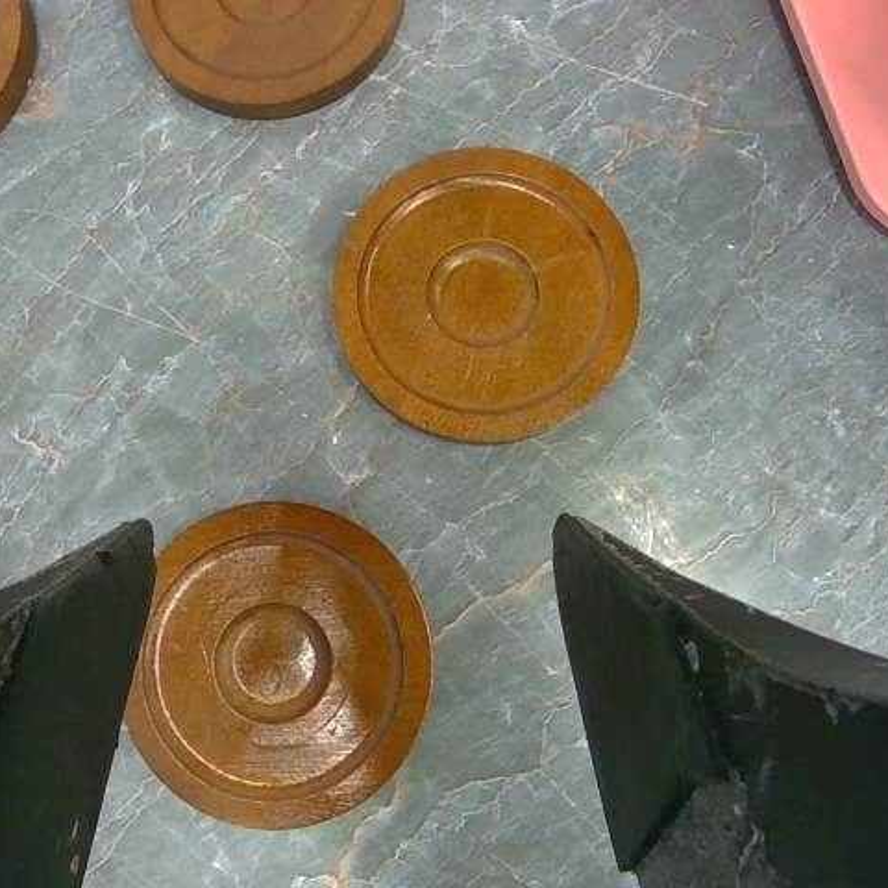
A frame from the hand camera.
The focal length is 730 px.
Prompt: Sideways move to line up with the pink tray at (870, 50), please.
Response: Right 19.5 cm.

Prompt: Compute the distance along the gripper's forward axis from the finger tips to the pink tray.
Response: About 20.6 cm.

